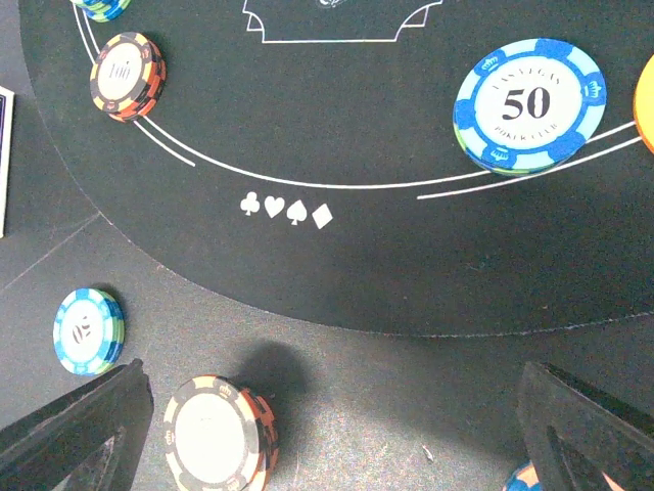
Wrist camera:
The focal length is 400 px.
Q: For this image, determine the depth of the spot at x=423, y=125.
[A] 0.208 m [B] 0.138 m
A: [B] 0.138 m
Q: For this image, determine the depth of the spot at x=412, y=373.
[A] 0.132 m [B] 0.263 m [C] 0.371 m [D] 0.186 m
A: [A] 0.132 m
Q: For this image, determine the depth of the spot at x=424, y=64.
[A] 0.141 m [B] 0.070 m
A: [A] 0.141 m
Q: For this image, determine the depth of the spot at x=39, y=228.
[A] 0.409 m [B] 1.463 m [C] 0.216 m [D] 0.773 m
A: [C] 0.216 m
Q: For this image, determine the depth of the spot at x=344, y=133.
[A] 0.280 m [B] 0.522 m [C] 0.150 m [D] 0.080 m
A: [C] 0.150 m
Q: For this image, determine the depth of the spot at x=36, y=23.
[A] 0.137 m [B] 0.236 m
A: [B] 0.236 m
